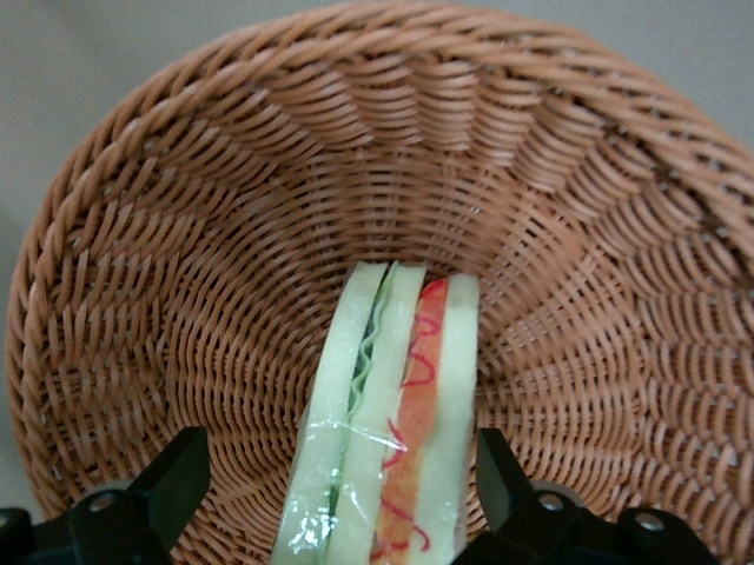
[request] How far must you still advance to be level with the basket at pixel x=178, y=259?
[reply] Approximately 44 mm.
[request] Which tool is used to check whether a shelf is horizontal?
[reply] A spirit level
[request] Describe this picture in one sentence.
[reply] A wrapped sandwich with layered fillings sits in a round brown wicker basket, with black gripper jaws on either side at the bottom.
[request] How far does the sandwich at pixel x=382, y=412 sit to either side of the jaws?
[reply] Right: 13 mm.
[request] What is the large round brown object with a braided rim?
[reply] A wicker basket
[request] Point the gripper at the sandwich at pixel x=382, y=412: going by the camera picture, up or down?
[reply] Up.
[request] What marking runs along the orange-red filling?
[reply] A thin red squiggly line zigzags along it.
